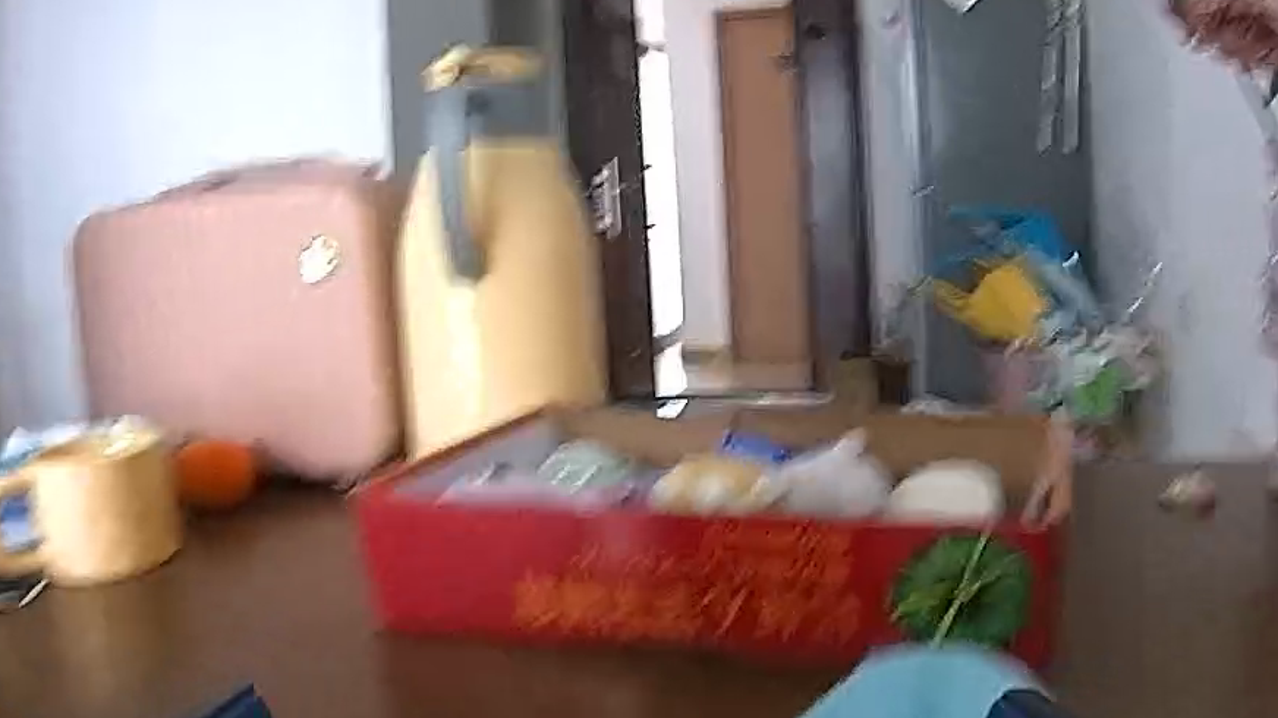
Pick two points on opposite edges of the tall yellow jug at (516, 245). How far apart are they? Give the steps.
Physical size ~ 13.4 cm
Edges: (399, 254), (593, 240)
Size in pixels = sqrt((593 - 399)**2 + (254 - 240)**2) = 195 px
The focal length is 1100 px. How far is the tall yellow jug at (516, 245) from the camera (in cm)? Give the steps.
Depth = focal length * physical size / size in pixels = 1100 * 13.4 / 195 = 75.6 cm
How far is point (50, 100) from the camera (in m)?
3.294
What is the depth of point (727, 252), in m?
5.299
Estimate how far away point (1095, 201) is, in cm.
290.2
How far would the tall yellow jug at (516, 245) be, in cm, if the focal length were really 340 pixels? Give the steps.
Depth = focal length * physical size / size in pixels = 340 * 13.4 / 195 = 23.4 cm
